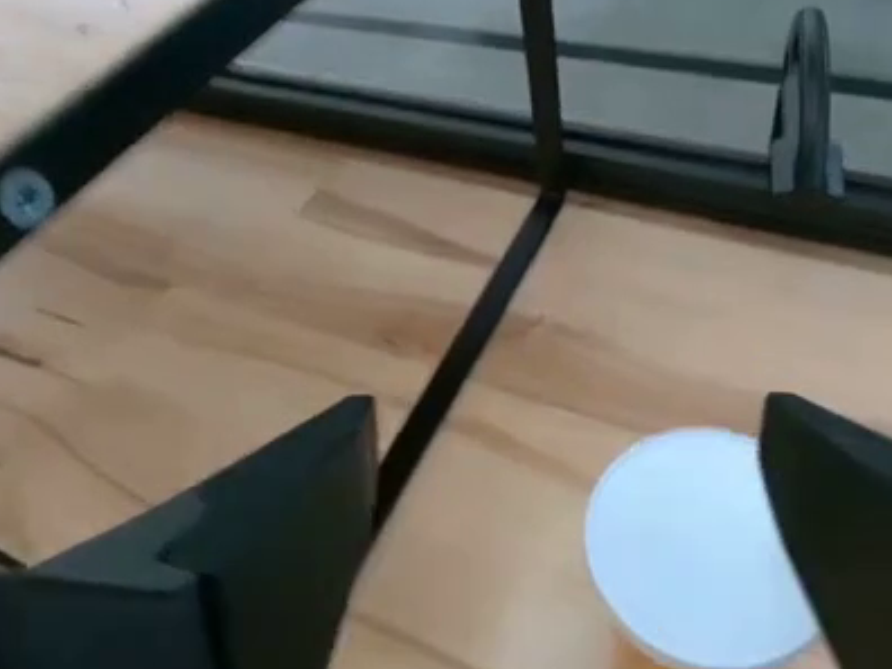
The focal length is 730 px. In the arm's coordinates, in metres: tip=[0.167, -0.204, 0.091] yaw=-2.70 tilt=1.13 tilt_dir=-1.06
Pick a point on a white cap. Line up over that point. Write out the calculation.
White cap: pixel (692, 575)
Spot straight below the gripper: (595, 534)
Error right in the image ≈ 0.016 m
Error up in the image ≈ -0.010 m
Image right, in the arm's axes = (cos(yaw), sin(yaw)) = (cos(-2.70), sin(-2.70)) = (-0.904, -0.427)
Image up, in the arm's axes = (-sin(yaw), cos(yaw)) = (0.427, -0.904)
Move = error right × image right + error up × image up = 0.016 × (-0.904, -0.427) + (-0.010) × (0.427, -0.904) = (-0.019, 0.002) m
Target = tip + move = (0.167, -0.204) + (-0.019, 0.002) = (0.148, -0.202) m
Distance to move = √((-0.019)² + 0.002²) = 0.019 m
Lined up before moving (within 0.02 m)? 0.019 < 0.02, so yes
